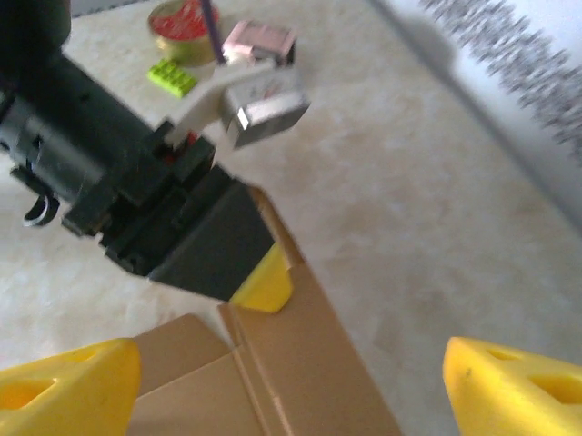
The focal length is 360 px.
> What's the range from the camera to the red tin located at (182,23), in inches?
Approximately 18.8 inches.
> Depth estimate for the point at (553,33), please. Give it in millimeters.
Maybe 366 millimeters.
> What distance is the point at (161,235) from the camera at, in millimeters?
Close to 155 millimeters.
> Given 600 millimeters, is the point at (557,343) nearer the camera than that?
yes
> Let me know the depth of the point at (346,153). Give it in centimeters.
It's about 42.8 centimeters away.
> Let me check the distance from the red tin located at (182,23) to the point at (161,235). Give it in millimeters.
About 432 millimeters.
